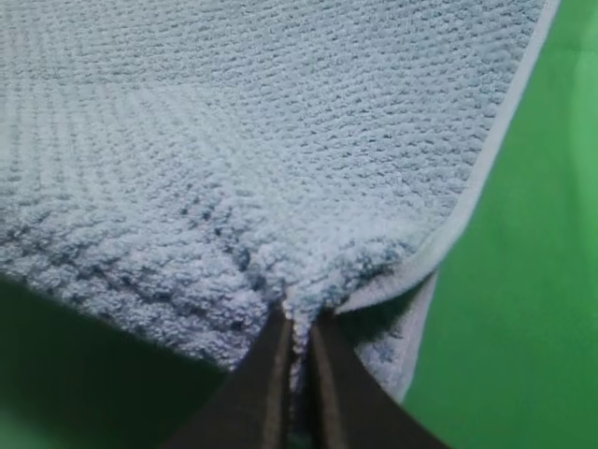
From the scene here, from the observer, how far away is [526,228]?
24.2 centimetres

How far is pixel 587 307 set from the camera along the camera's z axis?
0.228 meters

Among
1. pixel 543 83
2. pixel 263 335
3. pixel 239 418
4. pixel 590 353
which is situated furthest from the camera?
pixel 543 83

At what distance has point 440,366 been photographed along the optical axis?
0.240 meters

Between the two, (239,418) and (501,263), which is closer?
(239,418)

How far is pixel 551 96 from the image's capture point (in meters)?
0.251

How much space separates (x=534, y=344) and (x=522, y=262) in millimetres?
41

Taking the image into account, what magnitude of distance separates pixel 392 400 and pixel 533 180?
0.205 metres

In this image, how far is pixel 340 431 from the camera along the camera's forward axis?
0.225 ft

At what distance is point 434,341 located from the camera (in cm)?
24.3

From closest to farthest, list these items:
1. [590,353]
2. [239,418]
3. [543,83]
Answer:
[239,418] → [590,353] → [543,83]

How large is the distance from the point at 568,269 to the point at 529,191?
0.044 meters

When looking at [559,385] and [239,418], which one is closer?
[239,418]

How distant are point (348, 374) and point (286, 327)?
0.074 feet

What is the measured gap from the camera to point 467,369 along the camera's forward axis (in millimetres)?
237

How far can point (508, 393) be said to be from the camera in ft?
0.755

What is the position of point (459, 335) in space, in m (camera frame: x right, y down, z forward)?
(0.083, 0.064, 0.241)

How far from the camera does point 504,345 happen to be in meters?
0.234

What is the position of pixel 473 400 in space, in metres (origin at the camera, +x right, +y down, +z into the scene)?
(0.088, 0.095, 0.234)

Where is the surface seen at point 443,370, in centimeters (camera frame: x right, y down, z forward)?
(7.5, 8.2, 24.0)

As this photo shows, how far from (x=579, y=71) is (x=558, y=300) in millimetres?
123

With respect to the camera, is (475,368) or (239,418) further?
(475,368)
